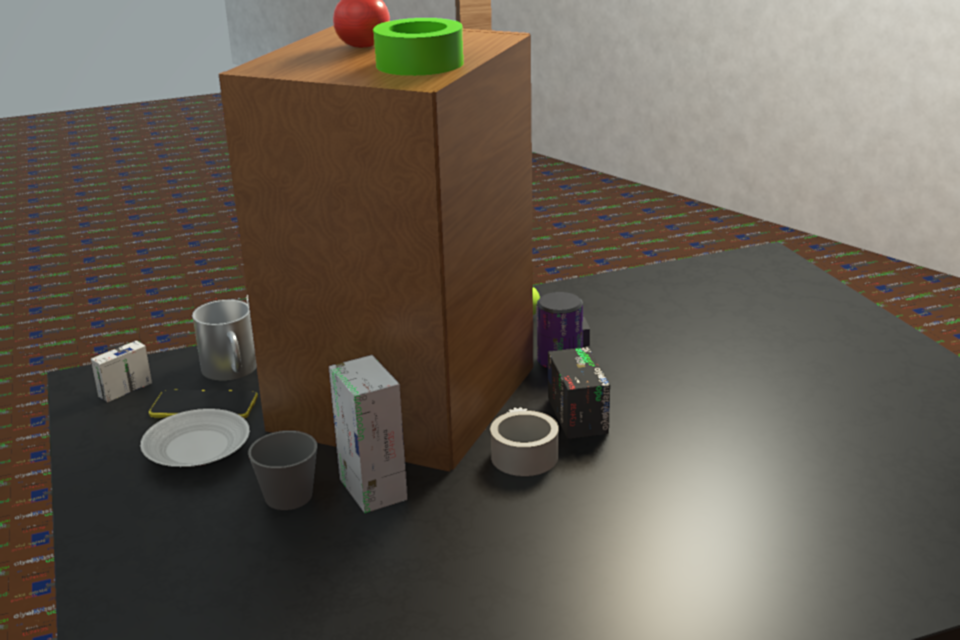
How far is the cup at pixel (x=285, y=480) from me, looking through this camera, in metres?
1.50 m from the camera.

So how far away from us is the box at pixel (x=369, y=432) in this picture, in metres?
The box at pixel (x=369, y=432) sits about 1.48 m away.

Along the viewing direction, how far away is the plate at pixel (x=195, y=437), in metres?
Roughly 1.70 m from the viewpoint.

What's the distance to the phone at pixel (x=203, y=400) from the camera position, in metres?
Maybe 1.79 m.

